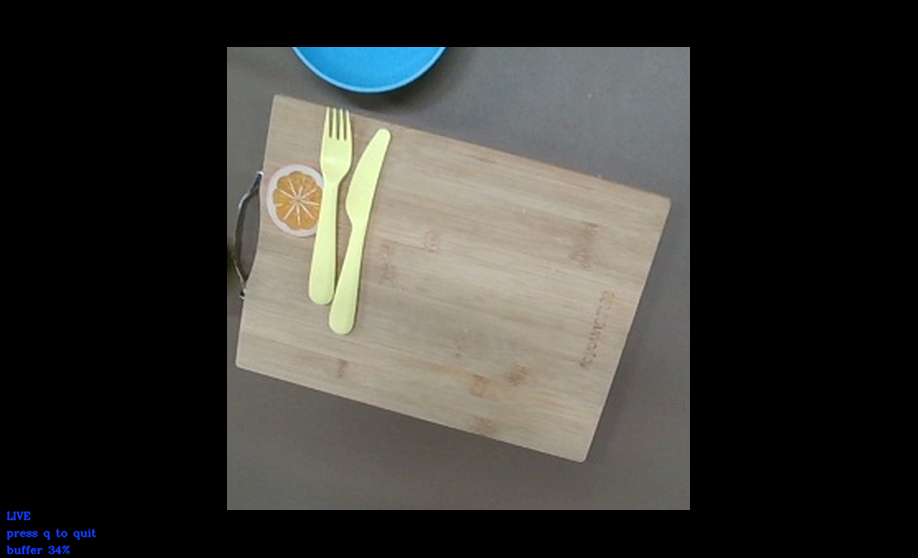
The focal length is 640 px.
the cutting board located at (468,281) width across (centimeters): 32.5
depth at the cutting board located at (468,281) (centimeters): 53.8
